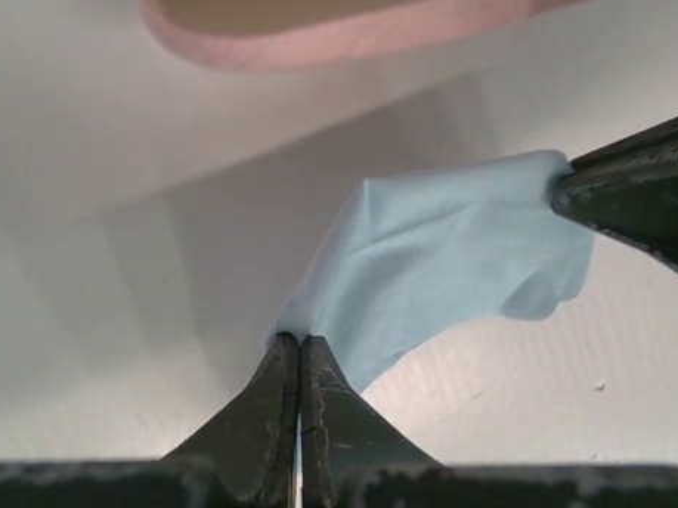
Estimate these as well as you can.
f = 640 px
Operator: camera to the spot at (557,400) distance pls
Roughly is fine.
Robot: 24 cm
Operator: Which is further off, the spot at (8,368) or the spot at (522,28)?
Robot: the spot at (522,28)
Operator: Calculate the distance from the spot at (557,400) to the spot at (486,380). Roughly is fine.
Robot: 3 cm
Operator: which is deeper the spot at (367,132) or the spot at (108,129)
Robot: the spot at (367,132)
